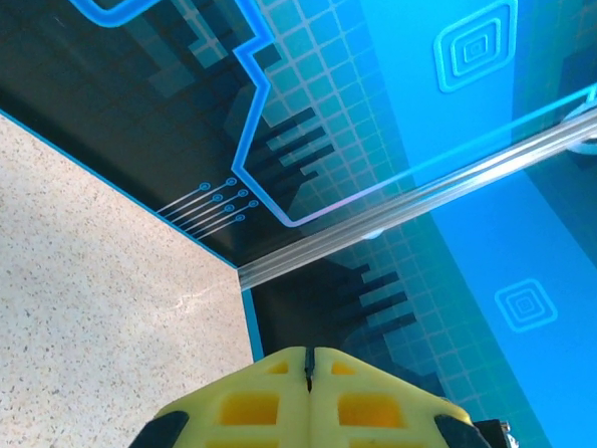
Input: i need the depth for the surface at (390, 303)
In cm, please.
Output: It's about 73 centimeters away.
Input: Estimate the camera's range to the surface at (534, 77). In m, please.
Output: I'd estimate 0.61 meters.
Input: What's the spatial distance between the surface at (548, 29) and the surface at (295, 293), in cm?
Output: approx 62 centimeters
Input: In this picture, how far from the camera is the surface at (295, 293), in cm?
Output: 82 centimeters.
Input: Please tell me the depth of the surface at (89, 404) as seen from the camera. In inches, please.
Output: Roughly 15 inches from the viewpoint.
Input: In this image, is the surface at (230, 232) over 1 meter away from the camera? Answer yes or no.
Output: No
